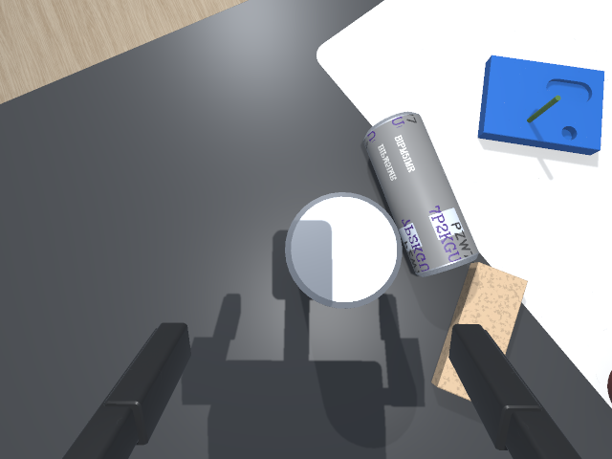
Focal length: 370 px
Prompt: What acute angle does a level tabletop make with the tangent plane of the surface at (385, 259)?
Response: 0°

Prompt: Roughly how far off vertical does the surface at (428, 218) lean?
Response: 72°

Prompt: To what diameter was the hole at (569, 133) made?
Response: 0.5 in

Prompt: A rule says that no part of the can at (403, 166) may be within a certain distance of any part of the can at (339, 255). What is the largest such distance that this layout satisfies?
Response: 0.9 in

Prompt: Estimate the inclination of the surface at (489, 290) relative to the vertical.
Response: 90°

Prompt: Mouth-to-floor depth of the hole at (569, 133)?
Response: 0.3 in

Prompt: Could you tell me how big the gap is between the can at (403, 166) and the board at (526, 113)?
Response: 2.3 in

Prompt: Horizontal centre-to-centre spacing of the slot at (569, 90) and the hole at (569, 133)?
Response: 1.7 in

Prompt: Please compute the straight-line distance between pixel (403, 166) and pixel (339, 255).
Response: 4.4 in

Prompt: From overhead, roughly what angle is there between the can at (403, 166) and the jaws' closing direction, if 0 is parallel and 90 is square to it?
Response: 71°

